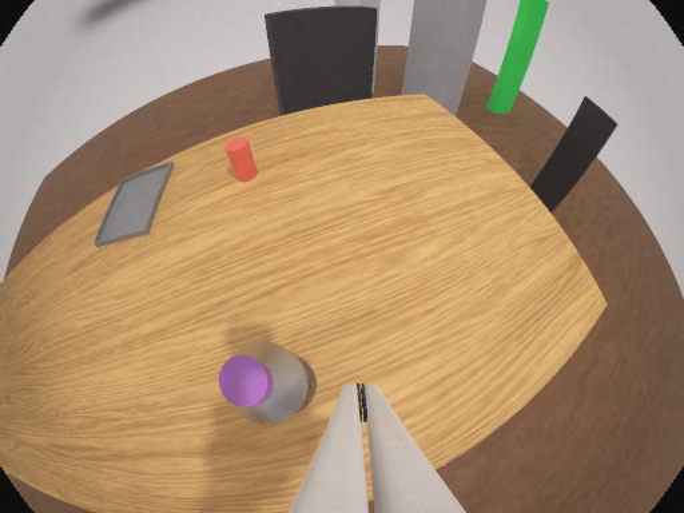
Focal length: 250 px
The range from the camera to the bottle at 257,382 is 11.9 cm.
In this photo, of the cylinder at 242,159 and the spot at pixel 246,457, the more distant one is the cylinder at 242,159.
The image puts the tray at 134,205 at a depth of 35.2 cm.
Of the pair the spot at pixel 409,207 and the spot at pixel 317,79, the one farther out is the spot at pixel 317,79.
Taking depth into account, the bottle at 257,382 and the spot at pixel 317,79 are 215.8 cm apart.
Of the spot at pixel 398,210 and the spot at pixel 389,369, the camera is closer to the spot at pixel 389,369.
